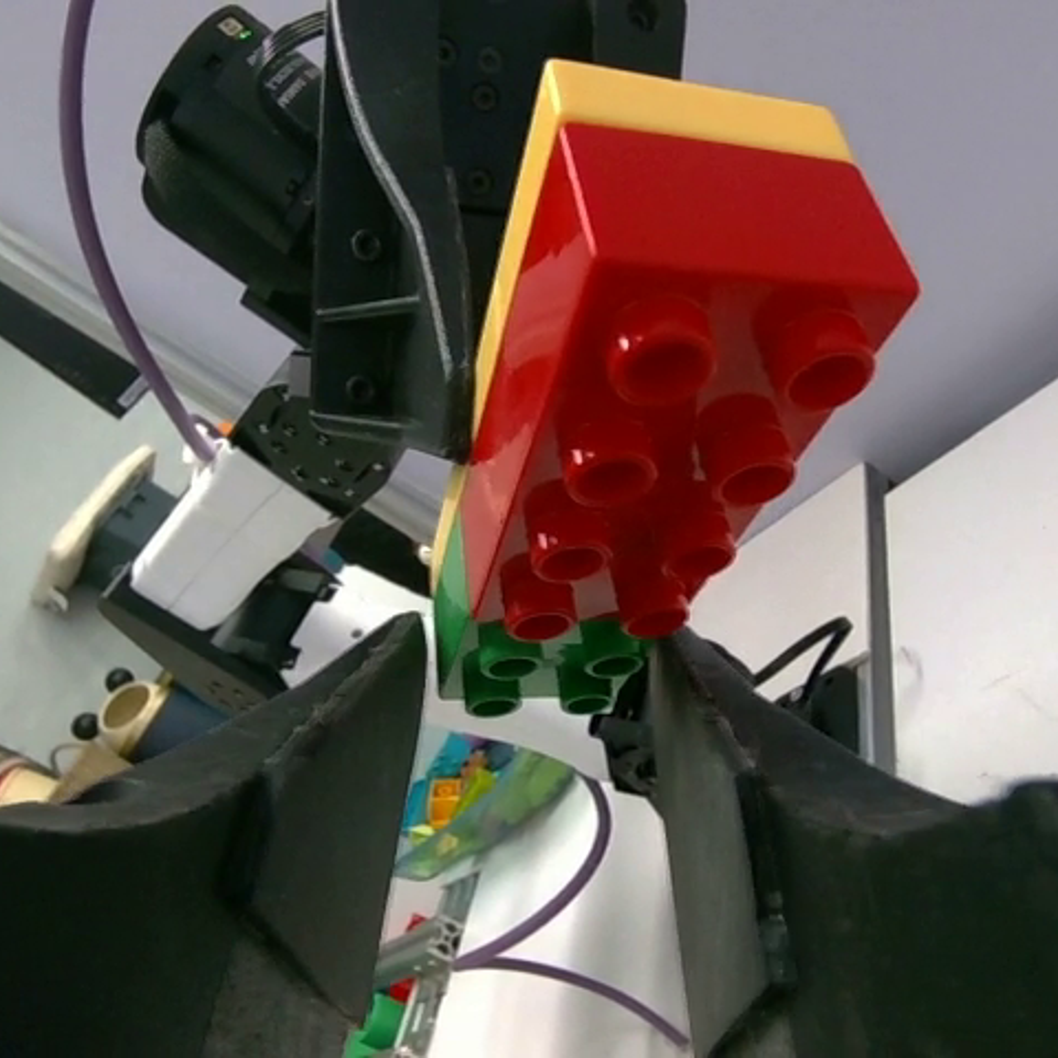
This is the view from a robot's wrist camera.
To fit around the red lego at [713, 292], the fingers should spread 0.036 m.
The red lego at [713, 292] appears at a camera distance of 0.076 m.
